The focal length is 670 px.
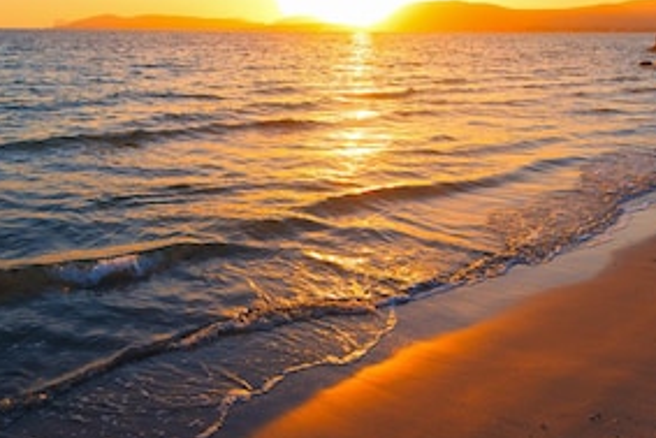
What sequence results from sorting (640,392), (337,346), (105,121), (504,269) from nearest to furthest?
(640,392)
(337,346)
(504,269)
(105,121)

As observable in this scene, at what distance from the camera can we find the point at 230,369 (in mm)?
6634

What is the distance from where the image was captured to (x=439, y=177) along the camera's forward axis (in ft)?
54.2

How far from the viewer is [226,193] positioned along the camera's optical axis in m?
14.2

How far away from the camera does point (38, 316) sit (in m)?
7.67

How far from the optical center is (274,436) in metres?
5.47

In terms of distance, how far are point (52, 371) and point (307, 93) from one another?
106ft

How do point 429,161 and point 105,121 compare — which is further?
point 105,121

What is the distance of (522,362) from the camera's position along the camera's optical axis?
691 centimetres

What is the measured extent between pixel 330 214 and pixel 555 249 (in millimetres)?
4066

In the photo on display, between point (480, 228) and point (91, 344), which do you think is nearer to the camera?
point (91, 344)

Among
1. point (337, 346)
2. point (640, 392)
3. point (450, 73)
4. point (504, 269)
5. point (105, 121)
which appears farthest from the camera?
point (450, 73)

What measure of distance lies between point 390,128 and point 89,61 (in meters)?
47.7

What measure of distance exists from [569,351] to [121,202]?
895 cm

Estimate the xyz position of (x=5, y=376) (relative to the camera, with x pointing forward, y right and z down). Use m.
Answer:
(6.26, -3.19, 1.56)

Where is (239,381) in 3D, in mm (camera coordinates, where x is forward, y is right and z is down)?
(6400, -874, 1591)

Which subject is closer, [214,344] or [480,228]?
[214,344]

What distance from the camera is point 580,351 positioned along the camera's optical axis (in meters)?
7.18

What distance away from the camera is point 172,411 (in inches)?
228

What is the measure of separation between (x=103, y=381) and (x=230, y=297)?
2.56 m

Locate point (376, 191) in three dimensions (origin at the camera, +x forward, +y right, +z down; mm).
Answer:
(14718, 1002, -576)

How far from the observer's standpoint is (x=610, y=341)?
7.40m

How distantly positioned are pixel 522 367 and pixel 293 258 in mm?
4384
